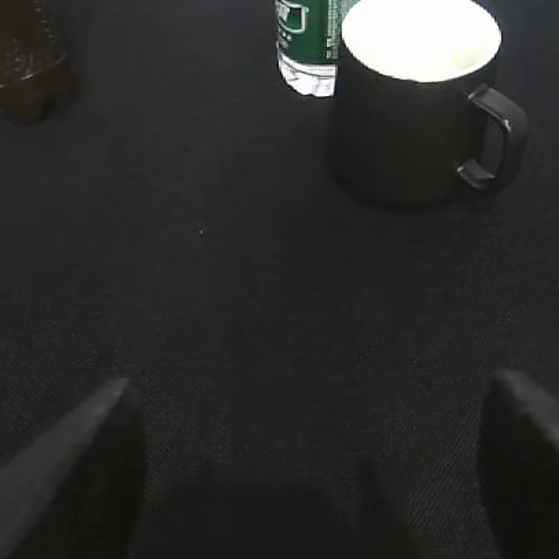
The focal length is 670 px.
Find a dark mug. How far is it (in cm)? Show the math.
Pixel: (416, 99)
Endpoints: (335, 91), (519, 108)
Size in pixels = √((519 - 335)² + (108 - 91)²) = 185 px
Physical size ≈ 8.8 cm
Distance = focal length · physical size / size in pixels = 670 · 8.8 / 185 = 31.9 cm
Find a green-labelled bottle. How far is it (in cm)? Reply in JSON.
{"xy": [313, 30], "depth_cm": 38.0}
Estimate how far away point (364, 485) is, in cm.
26.7
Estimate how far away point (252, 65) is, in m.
0.426
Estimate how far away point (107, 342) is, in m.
0.308
